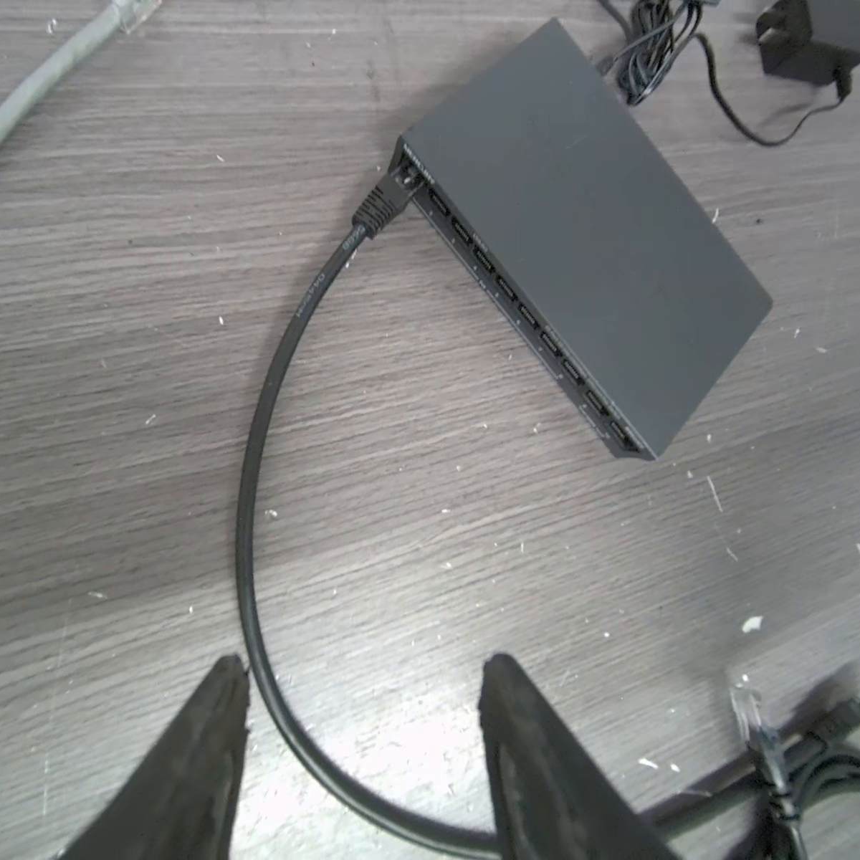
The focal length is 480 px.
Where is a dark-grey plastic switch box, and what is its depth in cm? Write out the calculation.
Pixel: (560, 207)
Endpoints: (465, 84), (706, 392)
Apparent size = sqrt((706 - 465)^2 + (392 - 84)^2) = 391 px
Actual size: about 15.7 cm
Depth = focal length * actual size / apparent size = 480 * 15.7 / 391 = 19.3 cm
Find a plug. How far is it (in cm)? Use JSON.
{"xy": [813, 34], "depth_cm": 26.2}
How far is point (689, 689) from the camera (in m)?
0.210
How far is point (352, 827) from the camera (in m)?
0.169
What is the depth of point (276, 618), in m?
0.173
